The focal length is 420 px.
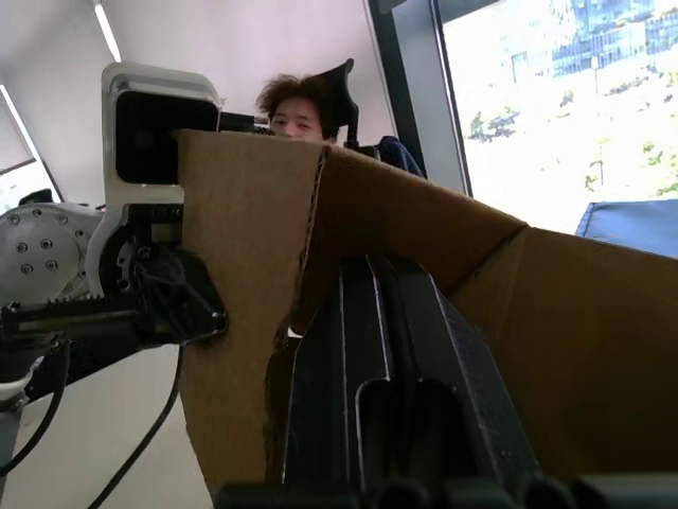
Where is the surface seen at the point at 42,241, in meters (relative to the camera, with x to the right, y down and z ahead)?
(-0.156, -0.006, 0.214)

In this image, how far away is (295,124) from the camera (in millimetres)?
954

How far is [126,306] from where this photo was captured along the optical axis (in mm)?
165

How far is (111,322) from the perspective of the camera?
0.537ft

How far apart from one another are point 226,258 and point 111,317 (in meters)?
0.081

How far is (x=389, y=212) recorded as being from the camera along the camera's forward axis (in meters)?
0.098

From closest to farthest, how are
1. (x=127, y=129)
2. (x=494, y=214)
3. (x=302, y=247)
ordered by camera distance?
(x=302, y=247)
(x=494, y=214)
(x=127, y=129)

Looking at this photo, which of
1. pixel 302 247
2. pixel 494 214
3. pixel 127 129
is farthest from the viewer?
pixel 127 129

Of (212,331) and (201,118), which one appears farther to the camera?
(201,118)

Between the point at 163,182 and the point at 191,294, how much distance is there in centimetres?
8.4

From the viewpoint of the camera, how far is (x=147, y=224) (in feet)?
0.559

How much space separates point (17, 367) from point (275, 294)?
258 millimetres

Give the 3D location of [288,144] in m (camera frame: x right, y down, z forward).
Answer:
(-0.010, -0.021, 0.080)

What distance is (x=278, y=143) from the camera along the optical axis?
3.30 inches

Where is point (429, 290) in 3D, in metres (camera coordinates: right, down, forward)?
(0.016, 0.007, 0.074)

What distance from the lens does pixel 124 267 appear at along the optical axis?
0.182 metres

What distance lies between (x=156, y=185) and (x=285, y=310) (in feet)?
0.429

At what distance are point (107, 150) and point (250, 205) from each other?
0.363 feet

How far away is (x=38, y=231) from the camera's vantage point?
212mm

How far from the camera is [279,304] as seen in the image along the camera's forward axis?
0.271 feet

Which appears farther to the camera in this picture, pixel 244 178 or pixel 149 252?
pixel 149 252
